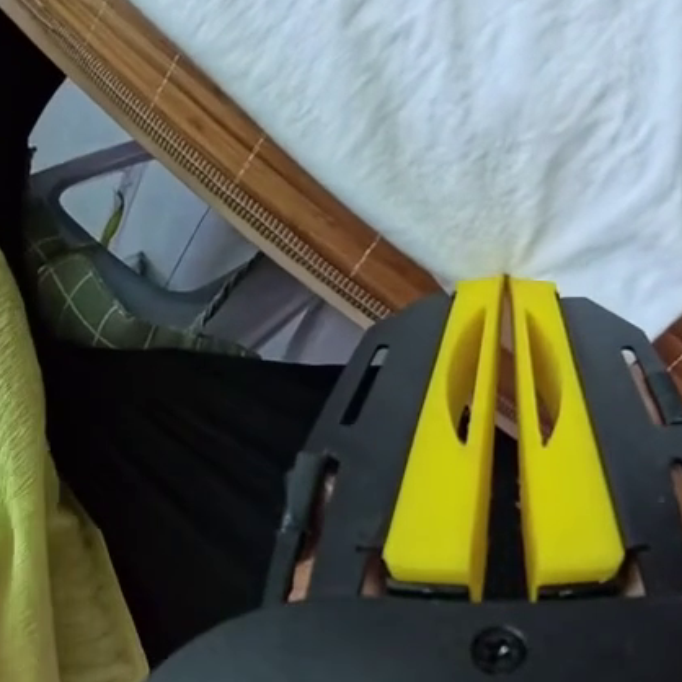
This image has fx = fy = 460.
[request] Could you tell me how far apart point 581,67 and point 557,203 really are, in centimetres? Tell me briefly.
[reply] ~4.9 cm
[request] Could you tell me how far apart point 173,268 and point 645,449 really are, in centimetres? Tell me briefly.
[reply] ~80.5 cm
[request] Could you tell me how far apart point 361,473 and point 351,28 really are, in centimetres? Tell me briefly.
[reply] ~13.8 cm
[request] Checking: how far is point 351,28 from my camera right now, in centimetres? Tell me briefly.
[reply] Its depth is about 13.4 cm.
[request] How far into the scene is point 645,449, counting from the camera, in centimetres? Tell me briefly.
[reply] About 6.2 cm from the camera.
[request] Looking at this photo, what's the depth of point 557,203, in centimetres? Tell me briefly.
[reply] Point 557,203 sits about 13.1 cm away.
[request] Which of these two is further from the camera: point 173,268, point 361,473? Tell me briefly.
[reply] Point 173,268 lies farther out.
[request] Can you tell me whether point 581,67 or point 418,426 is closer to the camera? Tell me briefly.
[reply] Point 418,426, it seems.
